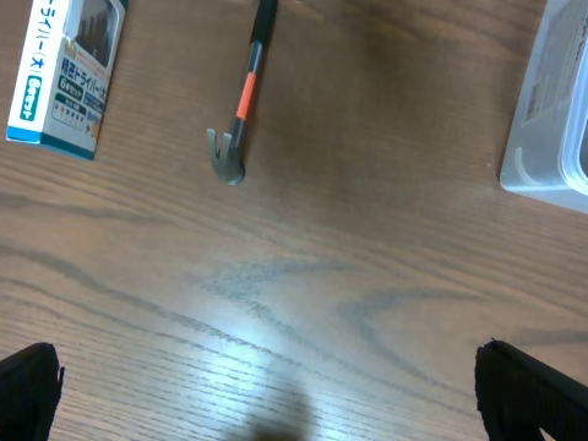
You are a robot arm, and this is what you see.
Is the box at (74, 31) higher or lower than the gripper's aim point in the wrist camera, and by what distance? Write numbers in words.
Answer: Up seven centimetres.
fingertips to the box at (74, 31), forward component along the tool axis only? Write numbers in words.
Answer: Twenty-one centimetres.
The gripper needs to line up with the box at (74, 31); what side-to-side move does that take? Write numbers in words.
Answer: Left thirteen centimetres.
